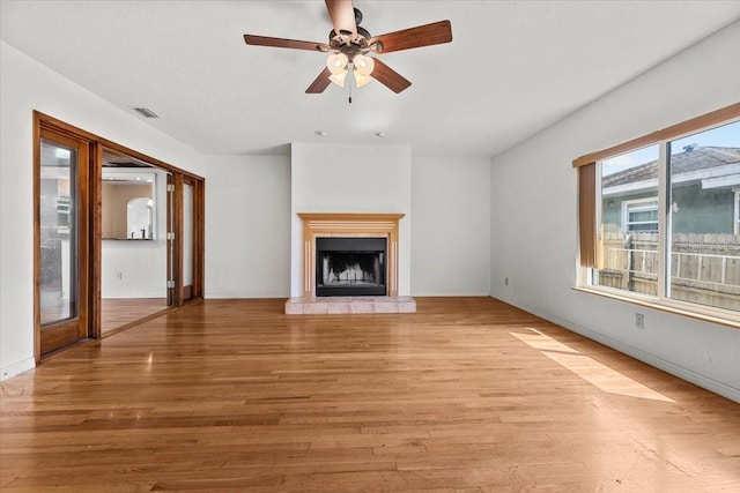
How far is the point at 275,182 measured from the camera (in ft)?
19.2

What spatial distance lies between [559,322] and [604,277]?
0.79 meters

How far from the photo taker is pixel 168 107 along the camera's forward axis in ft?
11.9

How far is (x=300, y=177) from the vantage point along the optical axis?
5074mm

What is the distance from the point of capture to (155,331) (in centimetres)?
380

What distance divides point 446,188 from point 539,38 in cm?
371

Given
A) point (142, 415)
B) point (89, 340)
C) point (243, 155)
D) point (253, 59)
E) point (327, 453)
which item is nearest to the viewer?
point (327, 453)

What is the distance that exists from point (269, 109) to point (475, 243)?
162 inches

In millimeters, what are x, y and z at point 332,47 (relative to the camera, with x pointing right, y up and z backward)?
(-238, 1261, -2135)

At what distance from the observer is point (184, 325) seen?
4105 mm

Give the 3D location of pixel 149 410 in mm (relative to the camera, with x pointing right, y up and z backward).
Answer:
(-1333, -994, -2037)

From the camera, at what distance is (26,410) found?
2014 millimetres

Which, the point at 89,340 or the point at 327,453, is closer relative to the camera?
the point at 327,453

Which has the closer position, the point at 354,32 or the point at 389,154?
the point at 354,32

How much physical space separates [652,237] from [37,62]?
17.5ft

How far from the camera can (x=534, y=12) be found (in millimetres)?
2082

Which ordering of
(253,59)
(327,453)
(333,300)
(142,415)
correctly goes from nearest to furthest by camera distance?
(327,453) → (142,415) → (253,59) → (333,300)

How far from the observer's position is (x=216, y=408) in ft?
6.78

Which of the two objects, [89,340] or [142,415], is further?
[89,340]

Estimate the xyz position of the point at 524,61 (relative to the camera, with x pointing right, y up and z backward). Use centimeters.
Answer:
(123, 147, -267)

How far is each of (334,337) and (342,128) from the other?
262 cm

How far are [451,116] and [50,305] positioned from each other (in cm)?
445

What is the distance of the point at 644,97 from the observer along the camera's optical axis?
287 cm
